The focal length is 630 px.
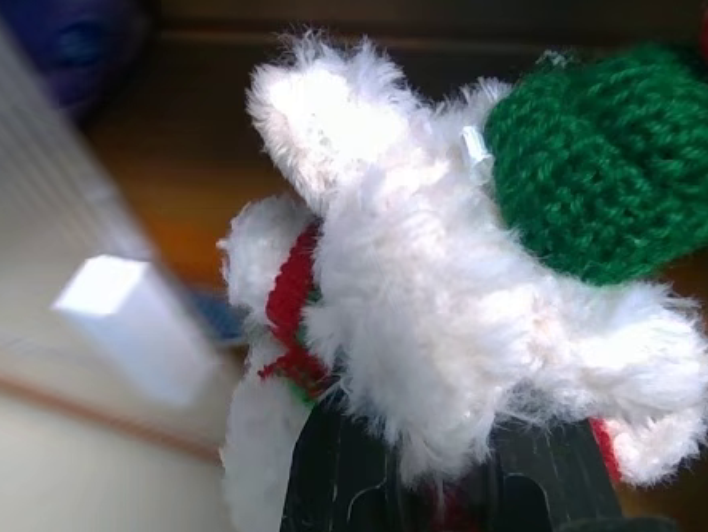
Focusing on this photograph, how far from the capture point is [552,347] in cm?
7.2

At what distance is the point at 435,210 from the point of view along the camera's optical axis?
74 mm

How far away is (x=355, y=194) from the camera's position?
0.262ft

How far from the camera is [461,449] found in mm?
70

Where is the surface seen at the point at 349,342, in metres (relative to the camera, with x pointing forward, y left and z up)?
(0.075, 0.000, -0.009)

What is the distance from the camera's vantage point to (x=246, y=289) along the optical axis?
102mm

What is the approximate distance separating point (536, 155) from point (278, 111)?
1.44 inches

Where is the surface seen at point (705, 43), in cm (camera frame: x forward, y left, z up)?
(6.5, -3.6, 2.3)

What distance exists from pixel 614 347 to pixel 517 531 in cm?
2.5

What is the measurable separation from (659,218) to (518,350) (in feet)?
0.068

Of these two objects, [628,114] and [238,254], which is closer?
[628,114]

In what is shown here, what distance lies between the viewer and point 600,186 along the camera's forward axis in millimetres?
67

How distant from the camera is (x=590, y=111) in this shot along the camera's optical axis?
70mm

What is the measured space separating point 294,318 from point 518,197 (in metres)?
0.036

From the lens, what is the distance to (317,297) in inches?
3.30

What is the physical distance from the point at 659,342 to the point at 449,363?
0.027 m

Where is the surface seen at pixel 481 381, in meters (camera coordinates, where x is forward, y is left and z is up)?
(0.070, -0.014, -0.013)

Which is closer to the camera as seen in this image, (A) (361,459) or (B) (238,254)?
(A) (361,459)

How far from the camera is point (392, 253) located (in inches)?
2.88
